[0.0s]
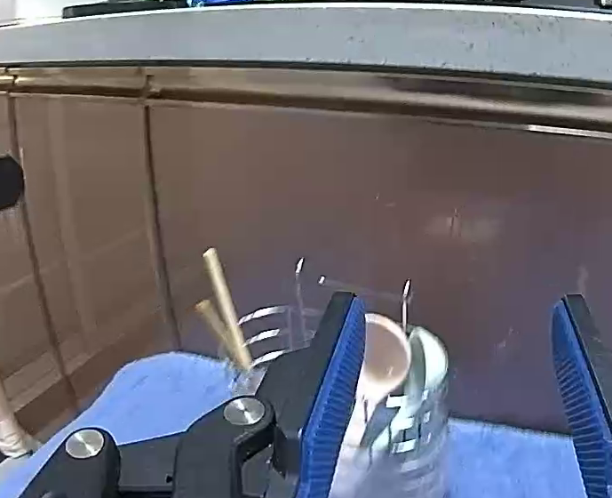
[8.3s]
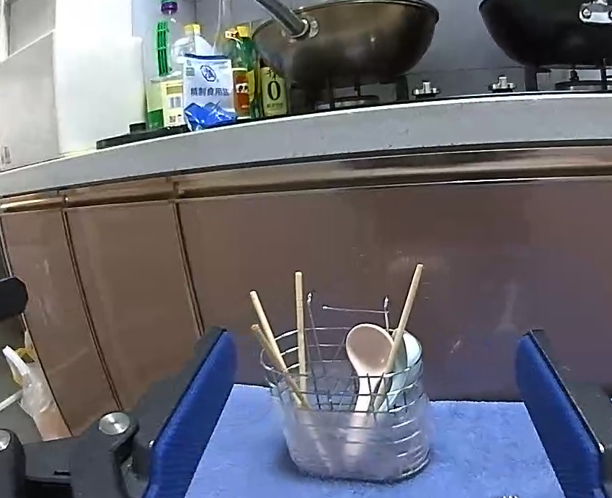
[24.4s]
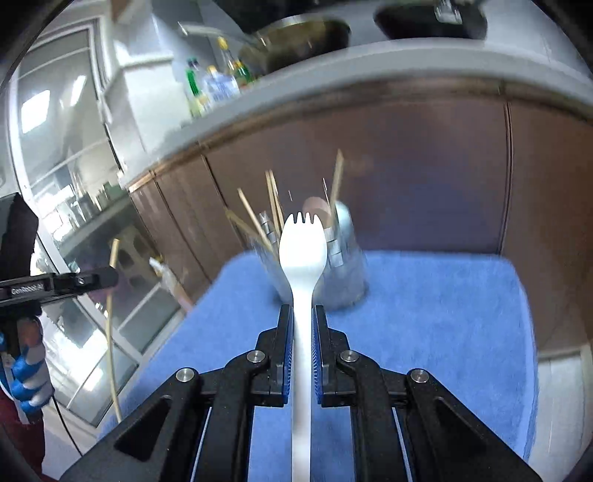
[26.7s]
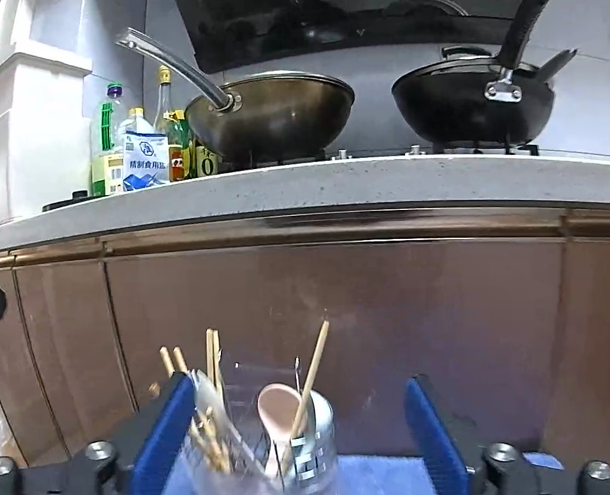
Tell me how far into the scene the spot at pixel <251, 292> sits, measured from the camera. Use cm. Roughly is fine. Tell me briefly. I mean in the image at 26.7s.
39 cm.
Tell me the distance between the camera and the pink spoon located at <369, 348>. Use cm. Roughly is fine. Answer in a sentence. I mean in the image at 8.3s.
It's about 39 cm away.
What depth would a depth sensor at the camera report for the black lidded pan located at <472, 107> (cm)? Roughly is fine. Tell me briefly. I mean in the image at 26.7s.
Estimated at 50 cm.
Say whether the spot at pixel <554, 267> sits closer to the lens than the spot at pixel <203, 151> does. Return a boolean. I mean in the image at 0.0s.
True
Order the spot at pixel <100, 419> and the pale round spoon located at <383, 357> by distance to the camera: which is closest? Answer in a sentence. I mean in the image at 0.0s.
The closer one is the pale round spoon located at <383, 357>.
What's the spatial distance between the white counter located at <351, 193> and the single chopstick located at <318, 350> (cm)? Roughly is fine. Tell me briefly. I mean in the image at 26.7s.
Approximately 15 cm.
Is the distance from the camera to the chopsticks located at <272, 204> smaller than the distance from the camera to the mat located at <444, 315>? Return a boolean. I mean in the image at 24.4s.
False
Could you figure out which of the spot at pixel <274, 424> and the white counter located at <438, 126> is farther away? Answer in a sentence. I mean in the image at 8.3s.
The spot at pixel <274, 424> is the farther one.
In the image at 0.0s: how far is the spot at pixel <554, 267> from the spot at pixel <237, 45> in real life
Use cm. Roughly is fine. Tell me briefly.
Straight line: 30 cm.
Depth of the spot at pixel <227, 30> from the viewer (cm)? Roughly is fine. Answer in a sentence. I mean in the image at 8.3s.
It's 81 cm away.
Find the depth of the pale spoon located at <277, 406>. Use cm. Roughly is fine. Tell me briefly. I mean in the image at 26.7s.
Approximately 29 cm.
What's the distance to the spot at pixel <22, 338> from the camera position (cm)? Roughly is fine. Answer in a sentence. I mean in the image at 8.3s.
The camera is 102 cm from the spot at pixel <22, 338>.
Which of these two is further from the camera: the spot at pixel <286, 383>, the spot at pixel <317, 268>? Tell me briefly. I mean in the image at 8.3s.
The spot at pixel <317, 268>, by depth.
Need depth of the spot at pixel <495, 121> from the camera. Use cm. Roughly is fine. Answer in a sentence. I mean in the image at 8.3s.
The camera is 37 cm from the spot at pixel <495, 121>.
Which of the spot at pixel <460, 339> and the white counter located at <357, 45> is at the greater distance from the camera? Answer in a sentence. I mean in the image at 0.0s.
I think the spot at pixel <460, 339>.
